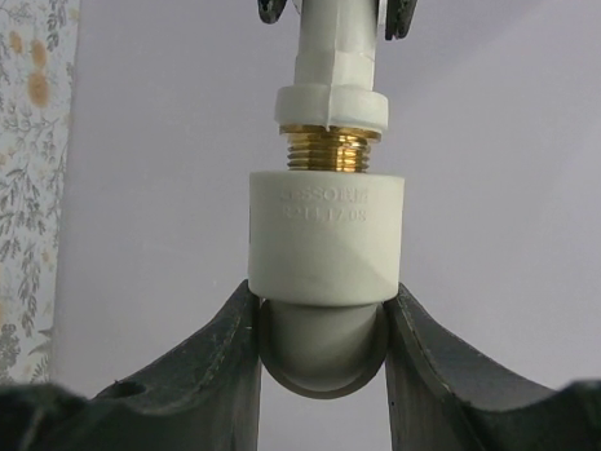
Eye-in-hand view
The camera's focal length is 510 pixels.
camera depth of the surface at column 243, row 41: 65.7 cm.
the surface at column 393, row 358 ↔ the surface at column 376, row 286 distance: 1.7 cm.
proximity winner the surface at column 418, row 387 vs the surface at column 549, row 255: The surface at column 418, row 387.
the surface at column 376, row 286 distance from viewpoint: 11.6 cm.
